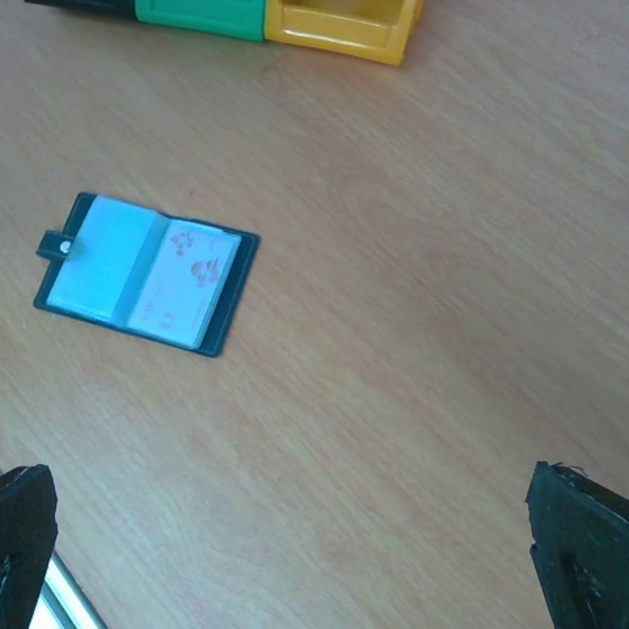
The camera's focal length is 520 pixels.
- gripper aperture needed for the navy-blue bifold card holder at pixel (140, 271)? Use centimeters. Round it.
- 10 cm.
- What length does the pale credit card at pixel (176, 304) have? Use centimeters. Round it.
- 9 cm.
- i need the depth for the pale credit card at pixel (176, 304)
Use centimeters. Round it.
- 39 cm.
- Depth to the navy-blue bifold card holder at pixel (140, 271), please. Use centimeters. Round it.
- 40 cm.
